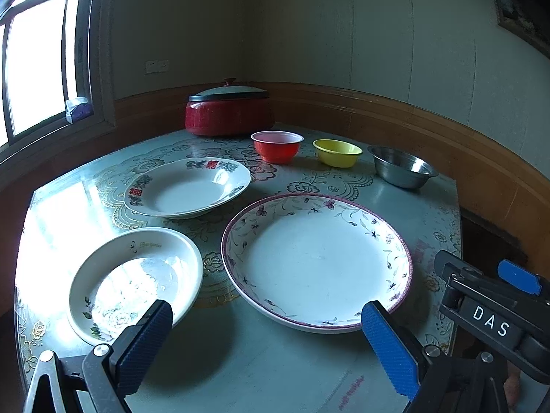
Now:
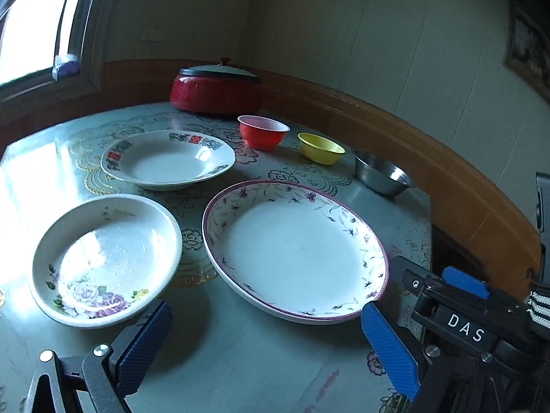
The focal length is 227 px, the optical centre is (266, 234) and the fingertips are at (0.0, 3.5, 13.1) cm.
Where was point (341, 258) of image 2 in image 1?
[363, 262]
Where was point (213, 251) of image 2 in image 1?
[233, 271]
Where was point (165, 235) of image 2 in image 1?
[188, 260]
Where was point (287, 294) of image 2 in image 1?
[308, 305]
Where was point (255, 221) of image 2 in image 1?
[275, 237]
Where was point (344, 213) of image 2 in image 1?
[365, 216]
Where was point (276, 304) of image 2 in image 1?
[296, 316]
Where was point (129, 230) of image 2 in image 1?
[156, 260]
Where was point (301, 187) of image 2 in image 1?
[319, 196]
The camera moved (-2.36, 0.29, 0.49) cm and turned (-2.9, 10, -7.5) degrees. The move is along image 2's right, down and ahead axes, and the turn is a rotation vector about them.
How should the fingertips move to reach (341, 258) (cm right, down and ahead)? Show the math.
In image 1: (363, 262)
Lens distortion: too large to triangulate
Estimated depth ≈ 25.2 cm
Right of the camera ≈ 8.7 cm
Down from the camera ≈ 2.8 cm
Offset = (right, down, depth) − fingertips = (8.7, 2.8, 25.2) − (0.0, 3.5, 13.1) = (8.7, -0.7, 12.1) cm
Would closing now pinch that exact spot? no
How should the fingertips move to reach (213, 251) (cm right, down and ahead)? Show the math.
In image 1: (233, 271)
Lens distortion: small
Corrected for the turn = (233, 271) rotated by (2.9, -10, 7.5) degrees = (187, 253)
Shift in x = 187 − 213 = -26 px
Pixels from centre = 187 − 266 = -79 px
Depth = (focal length × move right − pixels from centre × move ahead) ÷ shift = (227 × (-2.36) − (-79) × 0.49) ÷ (-26) = (-535.72 − (-38.71)) ÷ (-26) = -497.01 ÷ (-26) = 19.1 cm
Right of the camera = (x − centre x) × depth ÷ focal length = (213 − 266) × 19.1 ÷ 227 = -4.5 cm
Down from the camera = (y − centre y) × depth ÷ focal length = (251 − 234) × 19.1 ÷ 227 = 1.4 cm
Offset = (right, down, depth) − fingertips = (-4.5, 1.4, 19.1) − (0.0, 3.5, 13.1) = (-4.5, -2.1, 6.0) cm
Would closing now pinch that exact spot? no
